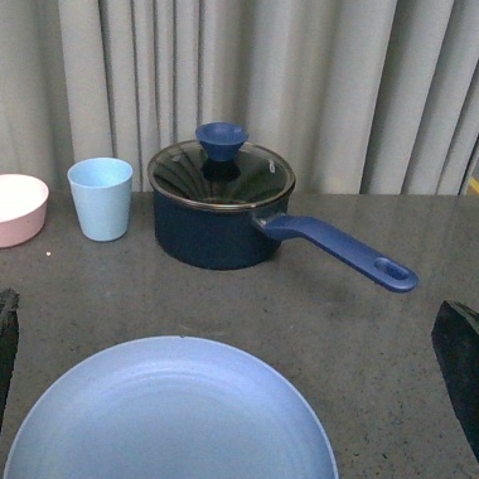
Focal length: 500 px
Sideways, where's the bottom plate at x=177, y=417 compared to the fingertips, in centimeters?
1.0 cm to the left
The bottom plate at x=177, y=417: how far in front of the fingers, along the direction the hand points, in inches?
~7.1 in
